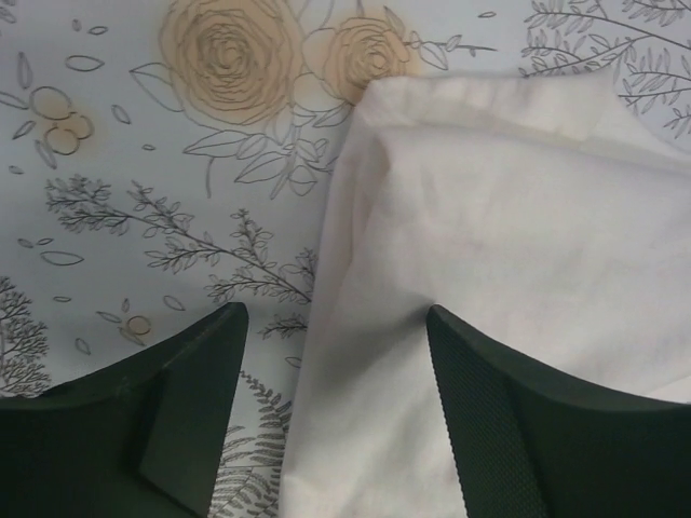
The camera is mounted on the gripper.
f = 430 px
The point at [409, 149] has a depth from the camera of 0.12 m.
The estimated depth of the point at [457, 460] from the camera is 0.11 m.
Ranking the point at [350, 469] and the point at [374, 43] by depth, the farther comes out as the point at [350, 469].
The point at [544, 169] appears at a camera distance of 0.14 m.
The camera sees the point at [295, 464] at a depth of 0.16 m.
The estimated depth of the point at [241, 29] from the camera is 0.12 m.
